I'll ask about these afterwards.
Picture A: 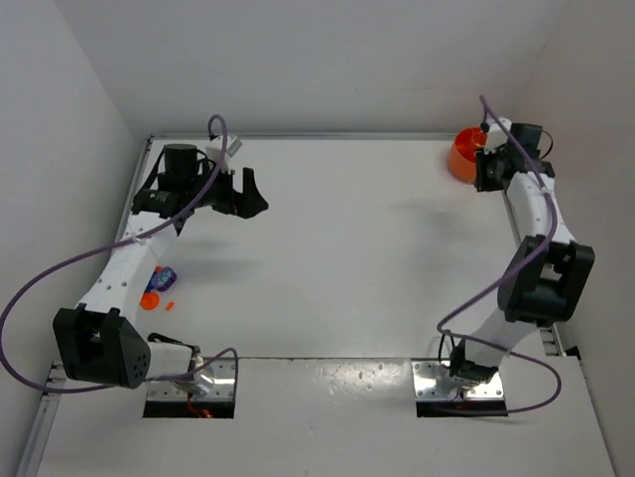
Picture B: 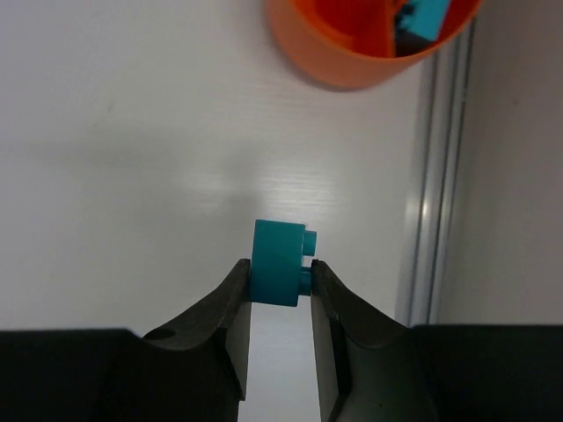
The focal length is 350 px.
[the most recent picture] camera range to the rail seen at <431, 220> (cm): 33.8
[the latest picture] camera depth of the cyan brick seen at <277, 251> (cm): 13.5
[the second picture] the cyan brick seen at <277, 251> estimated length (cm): 3.2
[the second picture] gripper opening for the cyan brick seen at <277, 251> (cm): 2.1
